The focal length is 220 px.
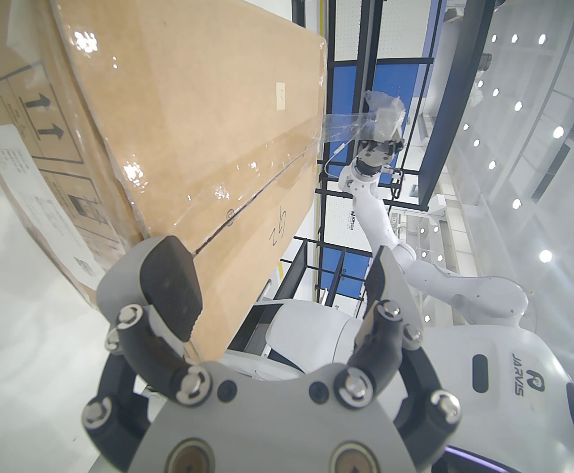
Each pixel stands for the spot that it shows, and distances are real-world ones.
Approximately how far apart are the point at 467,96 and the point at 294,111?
788mm

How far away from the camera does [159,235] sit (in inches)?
3.53

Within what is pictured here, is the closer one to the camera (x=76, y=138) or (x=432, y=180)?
(x=76, y=138)

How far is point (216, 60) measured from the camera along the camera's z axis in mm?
104

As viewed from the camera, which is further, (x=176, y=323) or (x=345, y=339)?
(x=345, y=339)

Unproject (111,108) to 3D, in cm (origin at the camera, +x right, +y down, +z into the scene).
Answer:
(-5.4, -4.4, 6.8)

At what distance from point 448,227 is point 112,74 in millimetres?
5349

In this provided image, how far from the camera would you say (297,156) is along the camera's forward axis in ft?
0.816

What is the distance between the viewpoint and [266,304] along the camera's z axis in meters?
0.804

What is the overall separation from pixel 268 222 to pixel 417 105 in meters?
2.982

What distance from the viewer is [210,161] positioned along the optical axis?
11.9cm

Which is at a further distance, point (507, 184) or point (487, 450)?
point (507, 184)

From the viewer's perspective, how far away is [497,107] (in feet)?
11.866

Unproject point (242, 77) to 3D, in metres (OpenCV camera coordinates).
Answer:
(-0.019, -0.099, 0.127)

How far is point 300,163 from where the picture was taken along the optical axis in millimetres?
267

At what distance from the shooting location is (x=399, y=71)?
2.094m

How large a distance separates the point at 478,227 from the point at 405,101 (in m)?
3.162

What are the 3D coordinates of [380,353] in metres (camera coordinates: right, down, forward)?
(0.034, 0.037, 0.068)

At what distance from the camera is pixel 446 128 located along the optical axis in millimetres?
758

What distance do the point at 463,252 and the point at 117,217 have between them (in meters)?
5.129

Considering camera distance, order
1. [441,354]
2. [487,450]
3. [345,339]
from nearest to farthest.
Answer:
1. [487,450]
2. [441,354]
3. [345,339]

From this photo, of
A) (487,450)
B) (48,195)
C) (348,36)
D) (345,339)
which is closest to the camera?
(48,195)

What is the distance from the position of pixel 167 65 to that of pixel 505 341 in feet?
1.953
